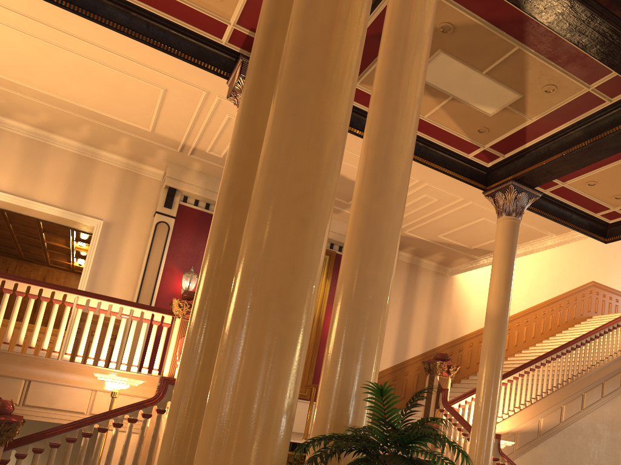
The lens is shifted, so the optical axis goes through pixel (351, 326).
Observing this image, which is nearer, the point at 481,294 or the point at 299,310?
the point at 299,310

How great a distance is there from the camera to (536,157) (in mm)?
7660

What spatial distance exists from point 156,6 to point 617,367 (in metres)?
10.4

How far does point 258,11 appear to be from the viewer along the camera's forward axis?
589 cm

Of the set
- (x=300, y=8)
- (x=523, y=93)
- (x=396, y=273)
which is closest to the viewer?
(x=300, y=8)

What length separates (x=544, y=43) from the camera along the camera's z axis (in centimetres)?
569

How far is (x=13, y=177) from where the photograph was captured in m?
9.59

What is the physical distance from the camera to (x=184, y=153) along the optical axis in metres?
9.84

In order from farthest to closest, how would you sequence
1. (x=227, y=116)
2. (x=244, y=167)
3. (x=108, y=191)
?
(x=108, y=191), (x=227, y=116), (x=244, y=167)

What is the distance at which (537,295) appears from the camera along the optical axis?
50.9 ft

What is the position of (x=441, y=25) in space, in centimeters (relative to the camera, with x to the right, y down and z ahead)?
(91, -323, 566)

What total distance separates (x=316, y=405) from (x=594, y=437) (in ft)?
30.3

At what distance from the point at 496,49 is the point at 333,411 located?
192 inches

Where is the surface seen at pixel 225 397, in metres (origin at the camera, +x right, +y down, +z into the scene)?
(-0.46, 0.26, 1.95)

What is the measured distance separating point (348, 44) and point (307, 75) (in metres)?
0.25

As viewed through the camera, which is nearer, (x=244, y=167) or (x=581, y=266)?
(x=244, y=167)

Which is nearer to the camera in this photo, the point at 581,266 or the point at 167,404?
the point at 167,404

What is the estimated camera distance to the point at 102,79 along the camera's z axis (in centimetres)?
786

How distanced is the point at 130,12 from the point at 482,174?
17.7ft

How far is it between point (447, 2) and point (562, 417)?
25.4 feet

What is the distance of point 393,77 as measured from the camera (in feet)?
11.2

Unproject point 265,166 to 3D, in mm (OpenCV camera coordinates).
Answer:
(-360, -652, 2145)

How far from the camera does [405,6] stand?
3524 millimetres
